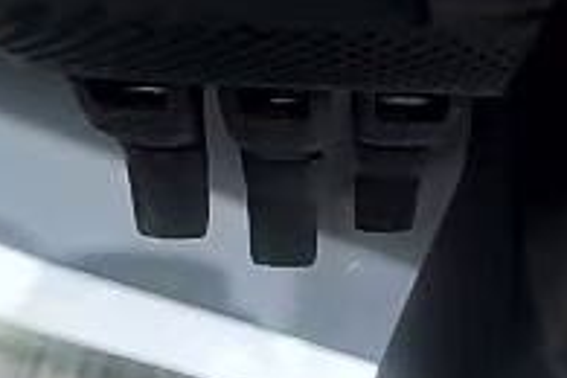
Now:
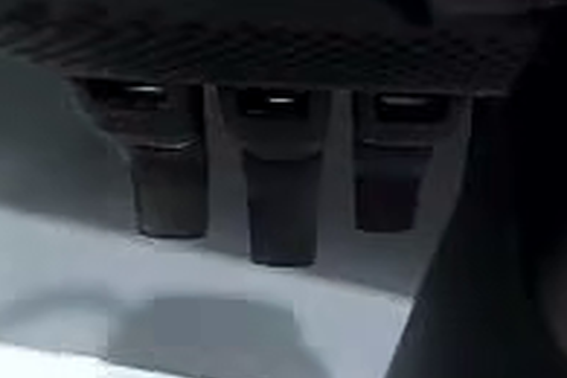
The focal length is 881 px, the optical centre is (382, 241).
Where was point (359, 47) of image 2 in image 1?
on the gripper
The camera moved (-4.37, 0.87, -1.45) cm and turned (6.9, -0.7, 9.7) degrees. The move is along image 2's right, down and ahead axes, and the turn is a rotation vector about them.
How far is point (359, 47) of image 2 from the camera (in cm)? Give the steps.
Match in image 1: it moves with the camera, so can't triangulate
Depth ≈ 7.3 cm
